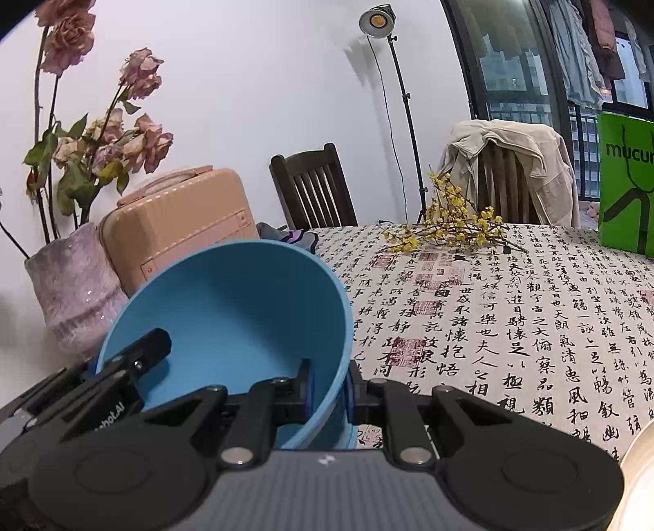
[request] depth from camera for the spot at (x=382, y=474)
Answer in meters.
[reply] 0.05
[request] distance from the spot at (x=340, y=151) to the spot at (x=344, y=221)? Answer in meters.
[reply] 0.38
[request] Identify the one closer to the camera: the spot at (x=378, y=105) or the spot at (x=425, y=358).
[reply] spot at (x=425, y=358)
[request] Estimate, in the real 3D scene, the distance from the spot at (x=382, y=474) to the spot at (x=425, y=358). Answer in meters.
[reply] 0.30
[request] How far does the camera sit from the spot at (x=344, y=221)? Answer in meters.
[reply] 1.30
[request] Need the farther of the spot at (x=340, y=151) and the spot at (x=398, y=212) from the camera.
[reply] spot at (x=398, y=212)
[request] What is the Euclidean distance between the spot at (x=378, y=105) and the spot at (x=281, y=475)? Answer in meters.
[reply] 2.08
